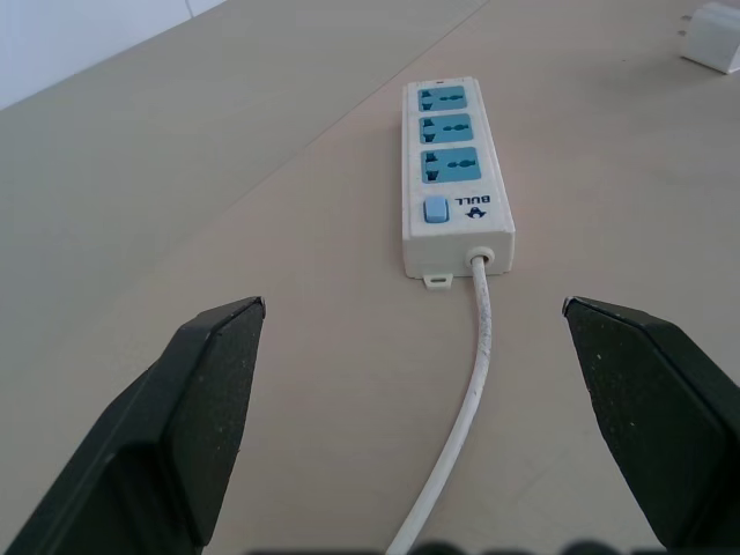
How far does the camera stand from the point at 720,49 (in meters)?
0.353

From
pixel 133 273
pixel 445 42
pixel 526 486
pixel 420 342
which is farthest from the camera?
pixel 445 42

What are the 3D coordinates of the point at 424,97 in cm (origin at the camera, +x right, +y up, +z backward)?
(3.8, 12.5, -31.3)

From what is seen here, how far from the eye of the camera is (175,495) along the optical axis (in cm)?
6.2

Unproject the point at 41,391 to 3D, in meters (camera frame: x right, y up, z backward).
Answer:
(-0.170, -0.058, -0.233)

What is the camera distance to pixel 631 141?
317 mm

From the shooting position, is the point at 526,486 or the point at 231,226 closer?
the point at 526,486

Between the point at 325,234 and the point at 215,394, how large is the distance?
0.218m

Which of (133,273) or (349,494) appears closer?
(349,494)

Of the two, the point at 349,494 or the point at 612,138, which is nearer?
the point at 349,494

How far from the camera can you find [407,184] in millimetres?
256

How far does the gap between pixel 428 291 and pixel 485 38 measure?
0.341 metres

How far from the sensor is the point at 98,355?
244 millimetres

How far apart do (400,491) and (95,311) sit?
20.7 cm

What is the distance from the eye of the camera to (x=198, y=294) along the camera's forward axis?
0.869 feet

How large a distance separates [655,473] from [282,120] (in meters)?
0.380

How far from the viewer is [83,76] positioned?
1.750ft

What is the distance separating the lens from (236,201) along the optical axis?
321 mm

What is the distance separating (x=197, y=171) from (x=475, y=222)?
23.3cm

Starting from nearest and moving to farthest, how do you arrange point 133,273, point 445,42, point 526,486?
point 526,486 < point 133,273 < point 445,42

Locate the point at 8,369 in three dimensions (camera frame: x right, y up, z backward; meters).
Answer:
(-0.198, -0.049, -0.246)

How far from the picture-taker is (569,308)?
101mm

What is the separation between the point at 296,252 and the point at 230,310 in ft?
0.630
